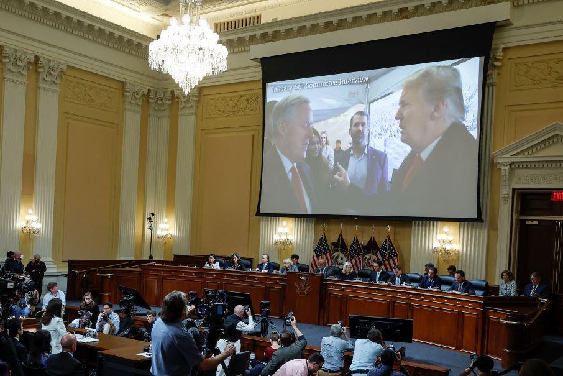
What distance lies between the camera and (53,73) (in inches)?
599

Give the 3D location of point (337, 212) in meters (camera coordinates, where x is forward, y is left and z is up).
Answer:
(14.46, -1.40, -0.62)

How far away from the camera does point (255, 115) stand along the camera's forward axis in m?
16.6

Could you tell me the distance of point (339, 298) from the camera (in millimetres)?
11331

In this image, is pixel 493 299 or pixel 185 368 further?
pixel 493 299

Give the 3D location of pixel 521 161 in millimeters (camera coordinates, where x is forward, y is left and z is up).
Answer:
(12193, -5041, 548)

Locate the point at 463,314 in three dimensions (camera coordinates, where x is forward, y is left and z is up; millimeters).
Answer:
(9613, -3009, -2091)

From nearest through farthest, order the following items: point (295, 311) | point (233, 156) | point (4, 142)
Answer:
point (295, 311) → point (4, 142) → point (233, 156)

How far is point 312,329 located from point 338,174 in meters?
4.64

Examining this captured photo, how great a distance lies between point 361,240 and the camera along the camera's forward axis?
14.3 m

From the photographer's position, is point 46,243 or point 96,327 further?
point 46,243

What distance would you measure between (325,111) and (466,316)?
7013 mm

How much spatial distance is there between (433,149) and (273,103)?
4.78 m

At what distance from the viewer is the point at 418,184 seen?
13242mm

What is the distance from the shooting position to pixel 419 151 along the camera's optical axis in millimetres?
13259

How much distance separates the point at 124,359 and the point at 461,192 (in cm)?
888

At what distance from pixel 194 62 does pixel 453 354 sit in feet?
22.2

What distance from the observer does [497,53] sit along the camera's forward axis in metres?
12.8

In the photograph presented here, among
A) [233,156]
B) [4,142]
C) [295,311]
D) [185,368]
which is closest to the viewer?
[185,368]

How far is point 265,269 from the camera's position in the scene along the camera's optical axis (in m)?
13.7

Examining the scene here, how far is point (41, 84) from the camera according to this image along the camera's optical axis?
591 inches

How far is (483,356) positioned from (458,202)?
24.4 feet
